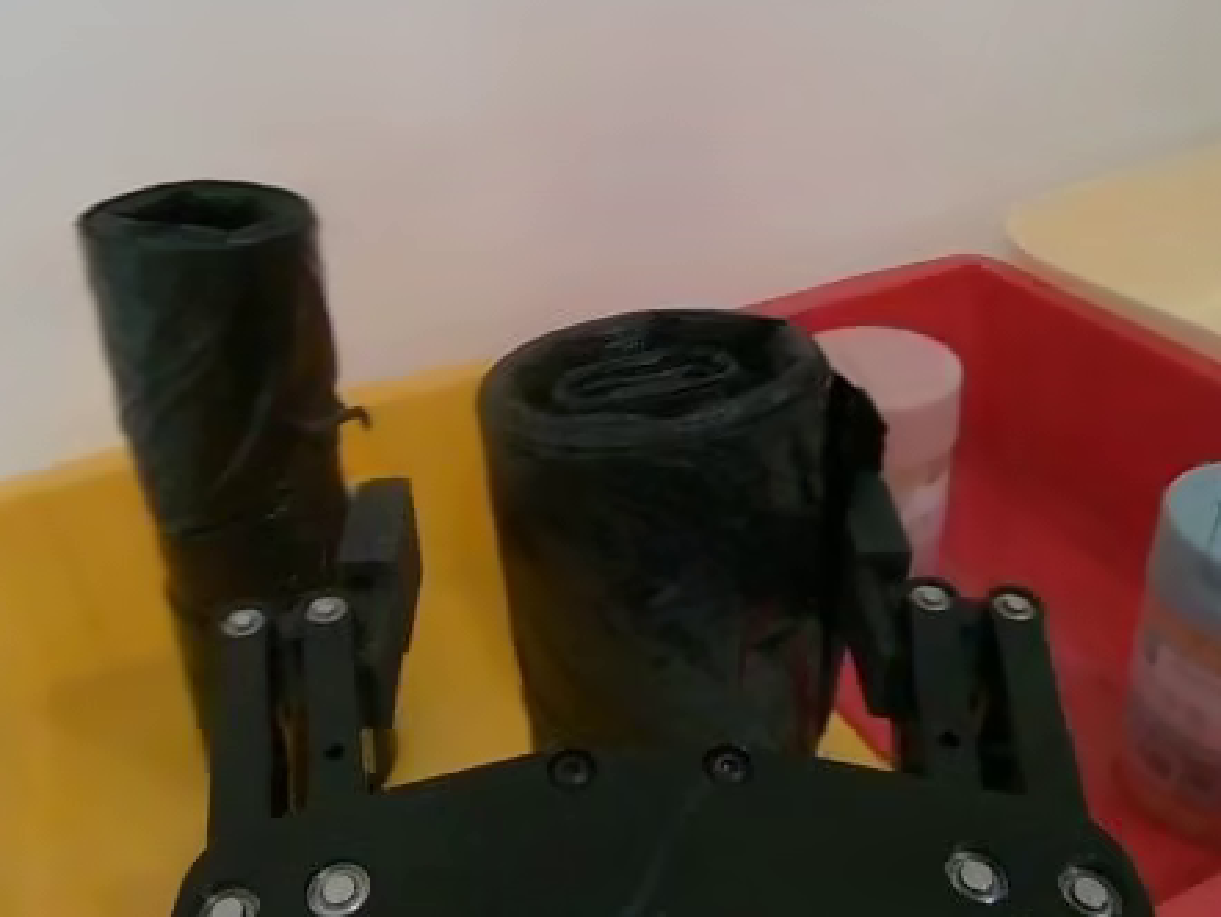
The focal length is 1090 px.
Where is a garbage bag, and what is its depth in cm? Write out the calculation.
Pixel: (208, 288)
Edge pixels: (137, 468), (339, 422)
Apparent size = √((339 - 137)² + (468 - 422)²) = 207 px
Actual size ≈ 4.4 cm
Depth = focal length × actual size / apparent size = 1090 × 4.4 / 207 = 23.2 cm
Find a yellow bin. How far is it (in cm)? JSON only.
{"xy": [42, 813], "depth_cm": 28.5}
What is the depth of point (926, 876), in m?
0.104
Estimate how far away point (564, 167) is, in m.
0.413
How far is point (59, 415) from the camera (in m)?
0.356
